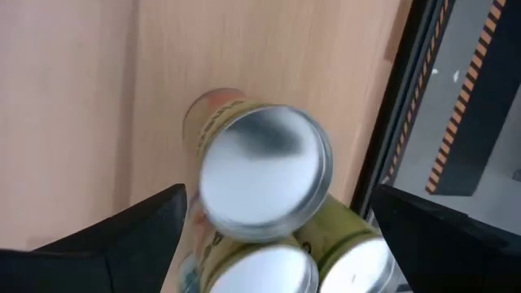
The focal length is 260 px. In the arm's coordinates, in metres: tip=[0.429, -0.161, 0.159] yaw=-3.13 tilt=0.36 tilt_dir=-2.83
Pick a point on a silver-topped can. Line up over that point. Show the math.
Silver-topped can: at (259, 146)
Going straight down, the gripper lands at: (265, 176)
Error right in the picture ≈ -0.004 m
Error up in the picture ≈ 0.015 m
Picture right, in the arm's axes = (cos(yaw), sin(yaw)) = (cos(-3.13), sin(-3.13)) = (-1.000, -0.012)
Picture up, in the arm's axes = (-sin(yaw), cos(yaw)) = (0.012, -1.000)
Move = error right × picture right + error up × picture up = -0.004 × (-1.000, -0.012) + 0.015 × (0.012, -1.000) = (0.004, -0.015) m
New position = tip + move = (0.429, -0.161) + (0.004, -0.015) = (0.433, -0.176) m
Length of the move = √(0.004² + (-0.015)²) = 0.016 m
Lined up already (within 0.02 m)? 0.016 < 0.02, so yes
